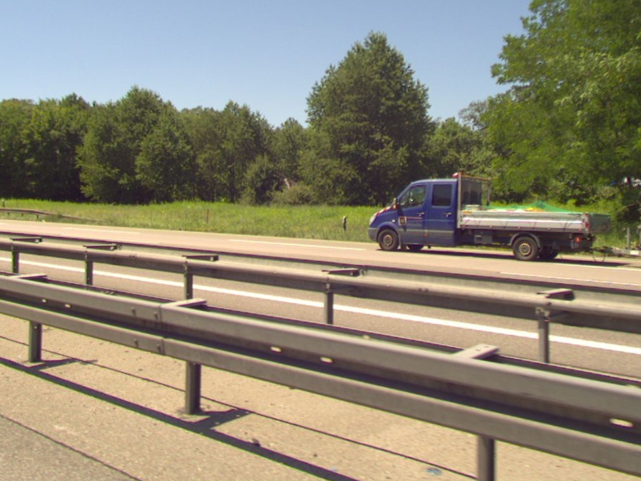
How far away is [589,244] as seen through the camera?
18.3 metres

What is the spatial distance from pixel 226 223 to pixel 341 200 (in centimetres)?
1848

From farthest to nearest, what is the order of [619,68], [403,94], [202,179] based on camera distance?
1. [202,179]
2. [403,94]
3. [619,68]

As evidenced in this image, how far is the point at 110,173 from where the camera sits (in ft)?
235

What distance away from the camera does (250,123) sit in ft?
251

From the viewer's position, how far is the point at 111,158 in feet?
242

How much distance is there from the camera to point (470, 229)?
1986 centimetres

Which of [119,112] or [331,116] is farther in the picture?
[119,112]

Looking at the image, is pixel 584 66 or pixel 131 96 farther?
pixel 131 96

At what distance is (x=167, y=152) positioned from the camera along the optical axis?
2763 inches

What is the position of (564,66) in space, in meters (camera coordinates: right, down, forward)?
(9.09, -6.33, 25.45)

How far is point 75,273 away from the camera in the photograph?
12365mm

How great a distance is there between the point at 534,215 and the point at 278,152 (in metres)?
59.5

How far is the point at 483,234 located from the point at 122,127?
61.4m

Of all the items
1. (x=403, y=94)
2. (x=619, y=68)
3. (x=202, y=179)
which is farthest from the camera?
(x=202, y=179)

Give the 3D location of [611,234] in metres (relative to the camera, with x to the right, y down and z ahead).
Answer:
(7.30, -0.19, 17.65)

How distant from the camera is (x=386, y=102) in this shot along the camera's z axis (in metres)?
54.4

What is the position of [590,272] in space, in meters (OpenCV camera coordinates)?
(6.17, 0.69, 16.14)

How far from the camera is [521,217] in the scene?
18.9 m

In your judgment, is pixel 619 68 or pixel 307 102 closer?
pixel 619 68

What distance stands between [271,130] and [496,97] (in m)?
51.1

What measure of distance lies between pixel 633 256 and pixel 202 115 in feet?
214

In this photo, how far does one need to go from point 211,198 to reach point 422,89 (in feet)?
105
